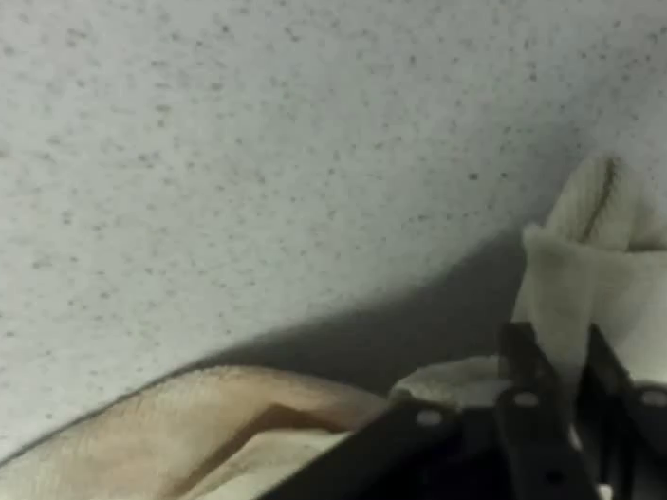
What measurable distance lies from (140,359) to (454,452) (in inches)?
4.76

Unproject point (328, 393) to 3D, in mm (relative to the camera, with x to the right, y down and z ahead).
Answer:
(-1, 46, 222)

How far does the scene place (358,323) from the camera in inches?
8.73

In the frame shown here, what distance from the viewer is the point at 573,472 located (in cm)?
9.4

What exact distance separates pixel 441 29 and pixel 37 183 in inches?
4.06

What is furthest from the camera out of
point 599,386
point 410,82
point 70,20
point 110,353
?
point 110,353

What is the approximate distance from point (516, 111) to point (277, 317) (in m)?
0.092

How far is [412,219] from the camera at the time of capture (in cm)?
20.4

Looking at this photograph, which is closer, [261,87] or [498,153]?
[261,87]

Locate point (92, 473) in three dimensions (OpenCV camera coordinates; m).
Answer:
(-0.073, 0.069, 0.222)

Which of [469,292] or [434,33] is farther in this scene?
[469,292]

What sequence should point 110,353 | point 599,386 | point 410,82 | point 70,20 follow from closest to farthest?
point 599,386, point 70,20, point 410,82, point 110,353

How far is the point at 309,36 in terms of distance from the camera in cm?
16.7

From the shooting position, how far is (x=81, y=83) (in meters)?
0.162

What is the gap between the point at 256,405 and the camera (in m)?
0.218

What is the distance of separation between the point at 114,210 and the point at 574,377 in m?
0.118

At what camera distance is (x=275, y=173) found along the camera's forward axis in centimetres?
18.5

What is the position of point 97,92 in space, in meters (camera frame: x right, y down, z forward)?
(-0.052, -0.035, 0.164)

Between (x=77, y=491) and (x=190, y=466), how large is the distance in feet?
0.112

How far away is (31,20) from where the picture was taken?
15.3cm

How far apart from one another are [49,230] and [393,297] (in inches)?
3.85

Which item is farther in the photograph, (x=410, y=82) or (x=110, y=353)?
(x=110, y=353)

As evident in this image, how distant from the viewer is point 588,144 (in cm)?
20.4
